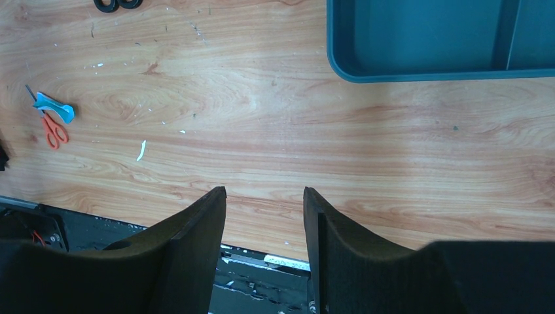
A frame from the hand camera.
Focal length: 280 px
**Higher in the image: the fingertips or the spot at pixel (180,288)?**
The fingertips

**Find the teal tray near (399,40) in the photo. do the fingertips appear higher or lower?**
Lower

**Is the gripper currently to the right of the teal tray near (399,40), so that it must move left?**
No

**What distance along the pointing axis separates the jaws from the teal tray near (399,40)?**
Around 11.4 cm

